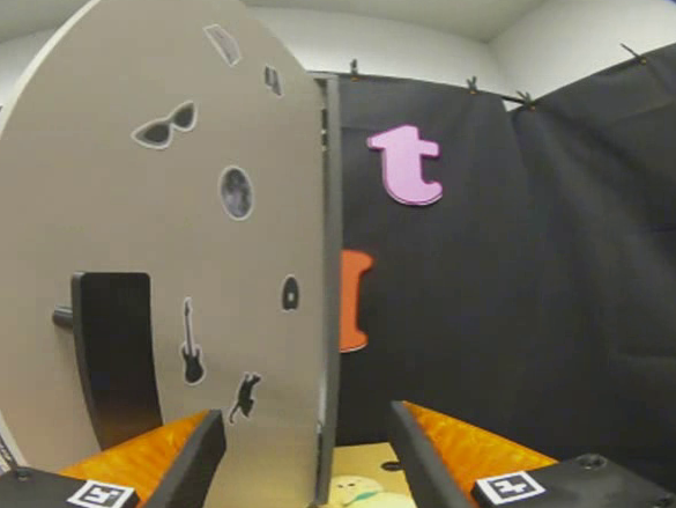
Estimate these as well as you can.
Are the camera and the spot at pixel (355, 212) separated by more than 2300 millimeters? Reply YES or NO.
NO
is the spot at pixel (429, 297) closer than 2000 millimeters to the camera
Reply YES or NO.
YES
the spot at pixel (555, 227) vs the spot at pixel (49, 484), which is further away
The spot at pixel (555, 227)
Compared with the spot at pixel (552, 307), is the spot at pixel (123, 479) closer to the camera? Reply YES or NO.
YES
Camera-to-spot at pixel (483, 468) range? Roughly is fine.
Roughly 92 millimeters
